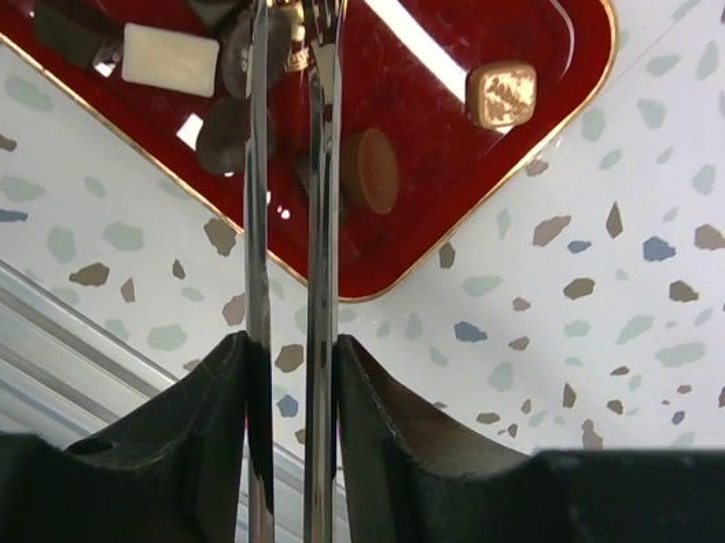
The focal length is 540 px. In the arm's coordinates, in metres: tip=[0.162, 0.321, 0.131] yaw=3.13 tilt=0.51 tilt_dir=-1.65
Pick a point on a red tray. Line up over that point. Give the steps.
Red tray: at (448, 10)
Spot straight below the gripper: (285, 233)
Error right in the image ≈ 0.068 m
Error up in the image ≈ 0.096 m
Image right, in the arm's axes = (cos(yaw), sin(yaw)) = (cos(3.13), sin(3.13)) = (-1.000, 0.012)
Image up, in the arm's axes = (-sin(yaw), cos(yaw)) = (-0.012, -1.000)
Move = error right * image right + error up * image up = 0.068 * (-1.000, 0.012) + 0.096 * (-0.012, -1.000) = (-0.069, -0.095) m
New position = tip + move = (0.162, 0.321) + (-0.069, -0.095) = (0.093, 0.226) m
Distance to move = sqrt((-0.069)^2 + (-0.095)^2) = 0.117 m
Lined up before moving (within 0.02 m)? 0.117 >= 0.02, so no
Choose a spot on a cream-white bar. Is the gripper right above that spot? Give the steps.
Cream-white bar: at (162, 58)
Spot straight below the gripper: (285, 233)
Error right in the image ≈ -0.048 m
Error up in the image ≈ 0.076 m
Image right, in the arm's axes = (cos(yaw), sin(yaw)) = (cos(3.13), sin(3.13)) = (-1.000, 0.012)
Image up, in the arm's axes = (-sin(yaw), cos(yaw)) = (-0.012, -1.000)
Move = error right * image right + error up * image up = -0.048 * (-1.000, 0.012) + 0.076 * (-0.012, -1.000) = (0.047, -0.077) m
New position = tip + move = (0.162, 0.321) + (0.047, -0.077) = (0.209, 0.244) m
Distance to move = sqrt(0.047^2 + (-0.077)^2) = 0.090 m
Lined up (within 0.02 m)? 0.090 >= 0.02, so no
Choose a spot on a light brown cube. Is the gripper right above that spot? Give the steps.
Light brown cube: at (500, 89)
Spot straight below the gripper: (285, 233)
Error right in the image ≈ 0.090 m
Error up in the image ≈ 0.064 m
Image right, in the arm's axes = (cos(yaw), sin(yaw)) = (cos(3.13), sin(3.13)) = (-1.000, 0.012)
Image up, in the arm's axes = (-sin(yaw), cos(yaw)) = (-0.012, -1.000)
Move = error right * image right + error up * image up = 0.090 * (-1.000, 0.012) + 0.064 * (-0.012, -1.000) = (-0.091, -0.063) m
New position = tip + move = (0.162, 0.321) + (-0.091, -0.063) = (0.071, 0.258) m
Distance to move = sqrt((-0.091)^2 + (-0.063)^2) = 0.111 m
Lined up (within 0.02 m)? 0.111 >= 0.02, so no
